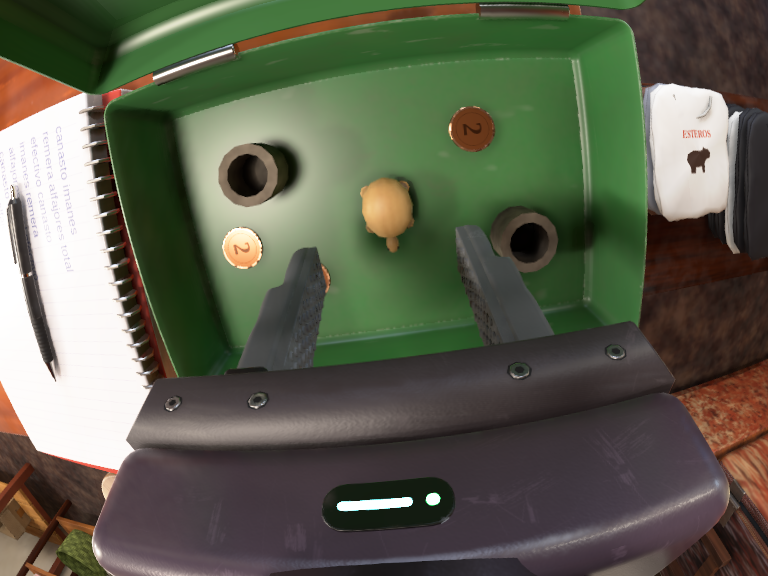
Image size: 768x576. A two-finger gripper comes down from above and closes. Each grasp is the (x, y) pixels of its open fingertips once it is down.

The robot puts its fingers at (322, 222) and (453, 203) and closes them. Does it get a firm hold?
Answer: Yes

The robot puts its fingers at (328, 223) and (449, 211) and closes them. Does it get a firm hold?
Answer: Yes

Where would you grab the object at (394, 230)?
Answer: [[344, 218], [432, 208]]

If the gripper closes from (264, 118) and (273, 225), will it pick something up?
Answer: Yes

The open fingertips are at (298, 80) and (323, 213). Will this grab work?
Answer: No

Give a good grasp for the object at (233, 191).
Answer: [[246, 125], [269, 220]]

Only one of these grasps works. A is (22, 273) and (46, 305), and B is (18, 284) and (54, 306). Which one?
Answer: B

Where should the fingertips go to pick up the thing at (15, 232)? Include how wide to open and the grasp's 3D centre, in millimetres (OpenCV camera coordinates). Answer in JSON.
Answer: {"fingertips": [[15, 269], [41, 264]], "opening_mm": 33, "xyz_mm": [-233, -14, 185]}

